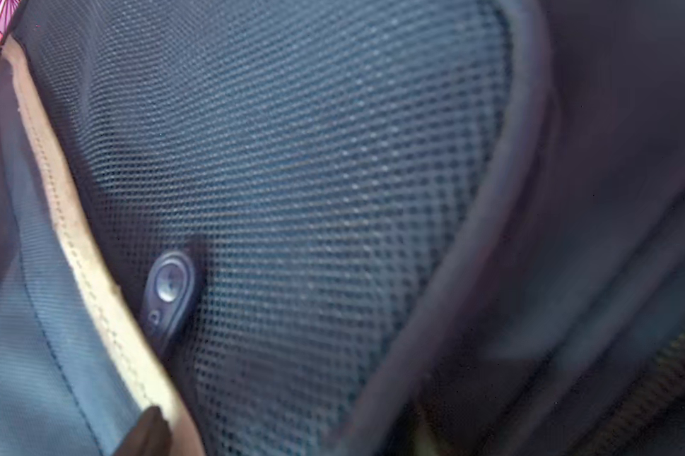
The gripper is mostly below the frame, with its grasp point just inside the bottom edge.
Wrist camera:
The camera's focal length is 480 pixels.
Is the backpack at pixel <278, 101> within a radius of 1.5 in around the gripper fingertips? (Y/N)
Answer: N
